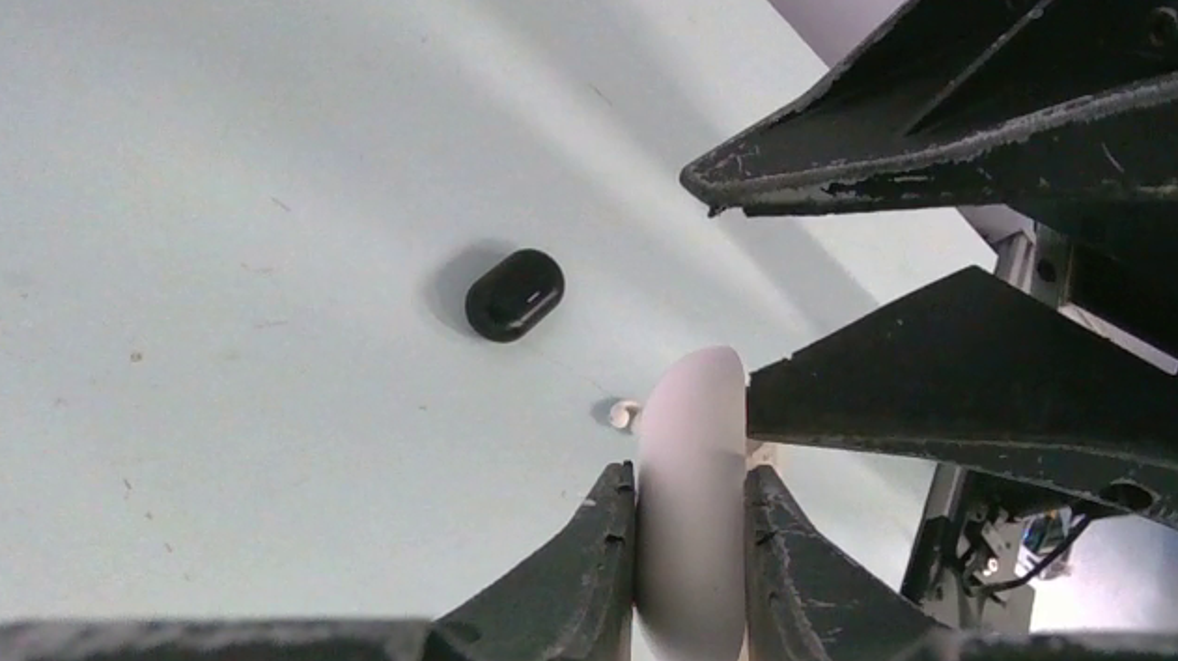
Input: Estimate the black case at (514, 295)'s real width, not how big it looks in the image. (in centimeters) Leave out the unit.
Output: 3.8
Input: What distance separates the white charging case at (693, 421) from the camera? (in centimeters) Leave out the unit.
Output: 13.9
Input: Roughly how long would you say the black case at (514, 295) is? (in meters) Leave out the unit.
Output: 0.063
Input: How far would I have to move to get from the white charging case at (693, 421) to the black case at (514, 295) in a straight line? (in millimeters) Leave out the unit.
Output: 332
